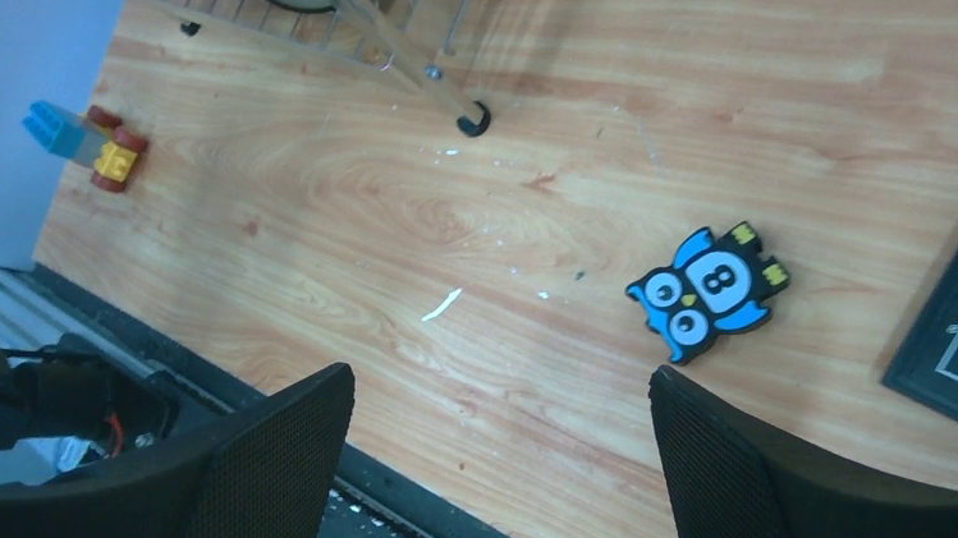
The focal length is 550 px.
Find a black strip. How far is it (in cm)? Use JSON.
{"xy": [424, 523], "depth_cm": 34.2}
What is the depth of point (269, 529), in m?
0.10
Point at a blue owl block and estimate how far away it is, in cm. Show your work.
Pixel: (701, 294)
Edge pixels: (652, 329), (760, 257)
Apparent size = sqrt((760 - 652)**2 + (329 - 257)**2) = 130 px
Physical size ~ 6.1 cm
Depth = focal length * physical size / apparent size = 550 * 6.1 / 130 = 25.8 cm
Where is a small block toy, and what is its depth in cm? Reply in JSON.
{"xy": [91, 141], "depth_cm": 51.7}
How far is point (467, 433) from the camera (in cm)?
33.5
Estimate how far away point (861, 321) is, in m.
0.25
